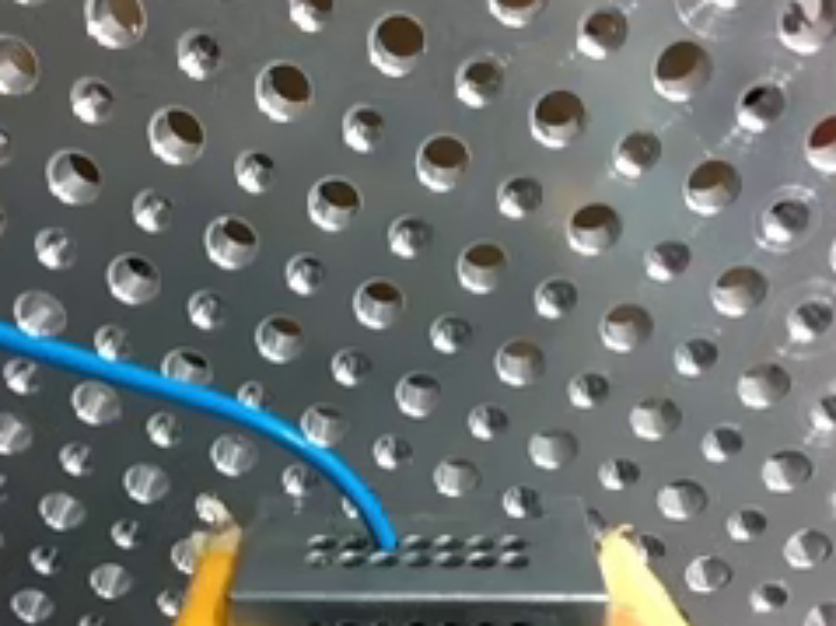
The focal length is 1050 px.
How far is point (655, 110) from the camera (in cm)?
17.0
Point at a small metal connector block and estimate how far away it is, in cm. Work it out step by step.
Pixel: (463, 606)
Edge pixels: (231, 603), (605, 590)
Span in the image = √((605 - 231)² + (603 - 590)²) = 374 px
True span ≈ 3.9 cm
Depth = focal length · true span / span in the image = 1050 · 3.9 / 374 = 10.9 cm
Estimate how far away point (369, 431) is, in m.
0.205
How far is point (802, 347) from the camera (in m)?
0.190
